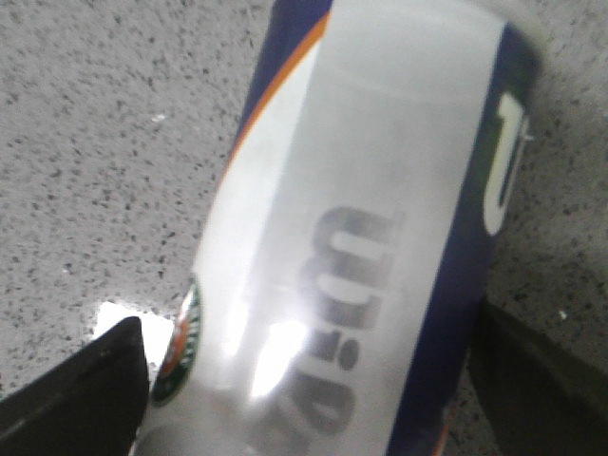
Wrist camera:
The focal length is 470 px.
What depth would a depth sensor at the camera report for the surface at (x=404, y=161)? Tell me briefly.
Around 95mm.
Depth estimate for the surface at (x=559, y=142), please. Tell me briefly.
Somewhere near 163mm.
I want to know how far the surface at (x=584, y=37) is from the surface at (x=404, y=161). Tell me briefly.
Around 119mm, point to point.
From where this photo was taken, how far away is the surface at (x=584, y=37)? Tell me briefly.
Approximately 167mm.
How far from the surface at (x=116, y=378) is the surface at (x=355, y=133)? Tell me briefly.
Looks like 70mm.
If I'm looking through this camera, how far away is the surface at (x=355, y=133)? Tell me briefly.
Depth: 95mm.
Depth check: which is nearer the camera, the surface at (x=116, y=378) or the surface at (x=96, y=256)? Answer in a sentence.
The surface at (x=116, y=378) is nearer.
